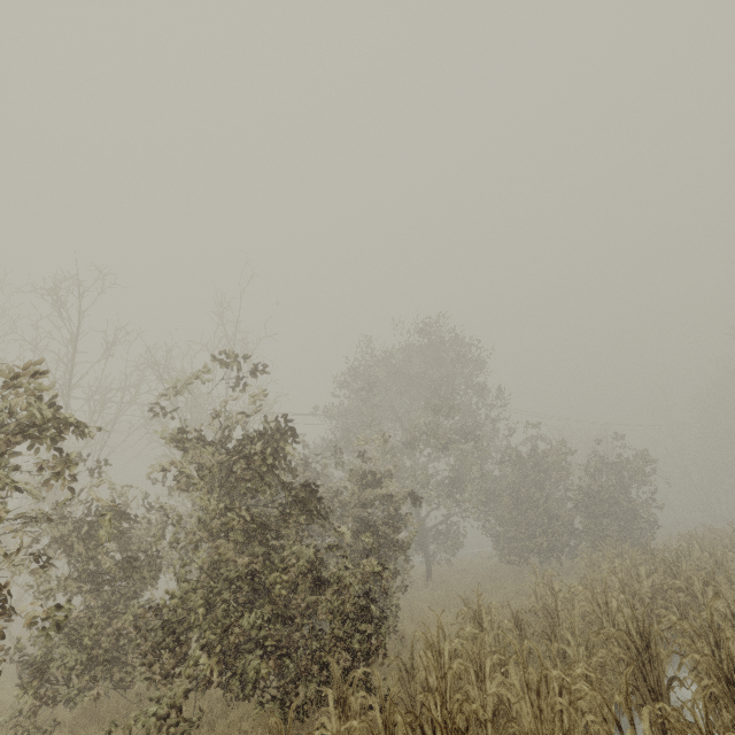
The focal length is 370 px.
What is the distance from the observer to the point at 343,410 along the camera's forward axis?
21812 millimetres

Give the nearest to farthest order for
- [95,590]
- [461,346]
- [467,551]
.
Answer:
[95,590]
[461,346]
[467,551]

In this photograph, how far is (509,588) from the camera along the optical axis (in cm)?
1519

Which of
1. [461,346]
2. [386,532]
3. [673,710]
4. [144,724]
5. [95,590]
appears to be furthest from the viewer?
[461,346]

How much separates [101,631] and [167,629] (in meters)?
2.62

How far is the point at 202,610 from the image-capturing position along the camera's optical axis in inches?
224

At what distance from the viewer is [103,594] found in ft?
24.7

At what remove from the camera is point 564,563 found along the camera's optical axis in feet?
64.6

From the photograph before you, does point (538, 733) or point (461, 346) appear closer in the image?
point (538, 733)

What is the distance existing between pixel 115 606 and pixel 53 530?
2.05m

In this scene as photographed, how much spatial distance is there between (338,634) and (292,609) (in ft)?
2.82

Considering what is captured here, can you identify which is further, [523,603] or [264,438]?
[523,603]

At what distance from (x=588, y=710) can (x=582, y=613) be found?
4833 mm

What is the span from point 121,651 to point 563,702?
8.04m

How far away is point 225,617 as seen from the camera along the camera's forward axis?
20.2 ft

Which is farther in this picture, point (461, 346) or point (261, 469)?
point (461, 346)

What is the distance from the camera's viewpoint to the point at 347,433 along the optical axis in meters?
19.3

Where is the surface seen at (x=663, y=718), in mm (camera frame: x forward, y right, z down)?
(3600, 2897, 3437)

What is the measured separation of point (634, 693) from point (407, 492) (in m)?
6.36

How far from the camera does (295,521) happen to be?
280 inches

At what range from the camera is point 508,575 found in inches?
709

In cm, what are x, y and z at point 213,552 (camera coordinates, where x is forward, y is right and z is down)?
(688, -289, 347)

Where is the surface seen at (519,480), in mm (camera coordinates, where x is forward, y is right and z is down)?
(19172, 7938, 5901)
